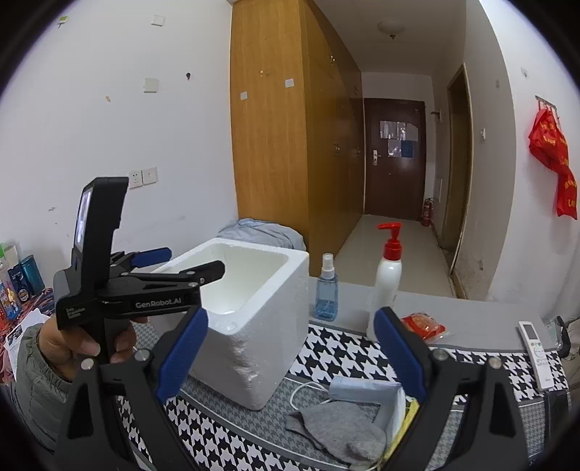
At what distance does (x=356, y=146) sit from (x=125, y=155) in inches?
108.41

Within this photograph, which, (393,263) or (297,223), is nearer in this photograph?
(393,263)

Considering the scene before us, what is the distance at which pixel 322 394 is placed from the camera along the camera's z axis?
0.26 m

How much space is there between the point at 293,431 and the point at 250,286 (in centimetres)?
23.5

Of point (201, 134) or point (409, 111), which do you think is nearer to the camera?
point (201, 134)

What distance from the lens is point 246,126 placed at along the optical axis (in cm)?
138.4

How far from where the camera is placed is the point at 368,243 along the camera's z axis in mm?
2576

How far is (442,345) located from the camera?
0.965 feet

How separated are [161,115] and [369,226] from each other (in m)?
2.91

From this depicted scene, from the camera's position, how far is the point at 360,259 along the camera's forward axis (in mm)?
2204

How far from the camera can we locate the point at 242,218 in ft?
5.61

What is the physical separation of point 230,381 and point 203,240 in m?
1.32

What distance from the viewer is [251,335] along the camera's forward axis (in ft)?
0.61

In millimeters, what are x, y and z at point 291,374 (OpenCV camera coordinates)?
(1, 191, 292)

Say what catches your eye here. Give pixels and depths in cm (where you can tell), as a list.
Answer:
- red packet (422, 324): 32.6 cm
- grey cloth (339, 429): 18.8 cm
- houndstooth mat (347, 354): 32.0 cm
- blue spray bottle (326, 295): 38.7 cm
- white cable (291, 398)
- remote control (536, 345)

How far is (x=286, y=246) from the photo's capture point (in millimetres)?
1377

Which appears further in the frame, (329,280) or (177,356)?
(329,280)

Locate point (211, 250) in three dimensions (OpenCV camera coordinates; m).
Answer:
(-0.130, 0.006, 0.350)
